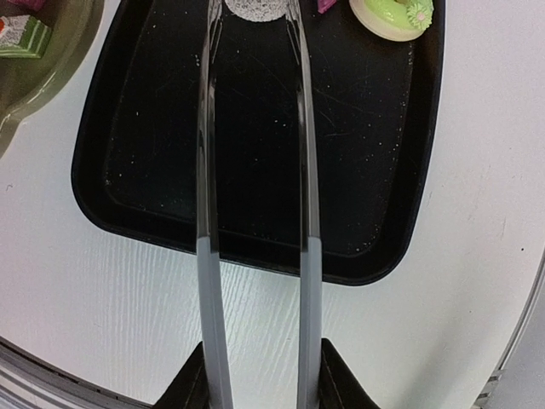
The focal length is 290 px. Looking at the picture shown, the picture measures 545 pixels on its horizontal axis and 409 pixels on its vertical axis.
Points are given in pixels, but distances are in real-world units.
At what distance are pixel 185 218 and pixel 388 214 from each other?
0.488ft

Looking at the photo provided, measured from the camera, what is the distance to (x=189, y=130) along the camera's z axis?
0.639 feet

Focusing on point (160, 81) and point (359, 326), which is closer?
point (160, 81)

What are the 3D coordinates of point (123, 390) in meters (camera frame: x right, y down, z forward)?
(-0.137, 0.176, 0.217)

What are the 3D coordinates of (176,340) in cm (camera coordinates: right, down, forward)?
(-7.3, 10.9, 21.2)

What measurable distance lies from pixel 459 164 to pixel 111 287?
303 millimetres

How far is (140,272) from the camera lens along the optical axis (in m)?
0.205

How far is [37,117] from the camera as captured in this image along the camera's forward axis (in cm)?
18.6

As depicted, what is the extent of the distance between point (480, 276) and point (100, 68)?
0.361 m

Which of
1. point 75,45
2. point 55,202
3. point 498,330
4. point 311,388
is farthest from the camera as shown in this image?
point 498,330

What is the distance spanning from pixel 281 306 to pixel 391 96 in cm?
18.1

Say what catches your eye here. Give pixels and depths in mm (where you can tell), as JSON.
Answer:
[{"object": "black tray", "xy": [358, 153], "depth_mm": 203}, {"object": "green doughnut", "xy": [393, 15], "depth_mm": 165}, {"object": "white speckled doughnut", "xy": [255, 7]}]

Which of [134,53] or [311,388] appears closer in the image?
[311,388]

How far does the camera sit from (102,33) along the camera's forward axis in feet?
0.600

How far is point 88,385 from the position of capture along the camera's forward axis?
0.708ft

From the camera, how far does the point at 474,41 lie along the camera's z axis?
197mm

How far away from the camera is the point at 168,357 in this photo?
214 millimetres

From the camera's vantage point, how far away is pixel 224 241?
19.6 cm
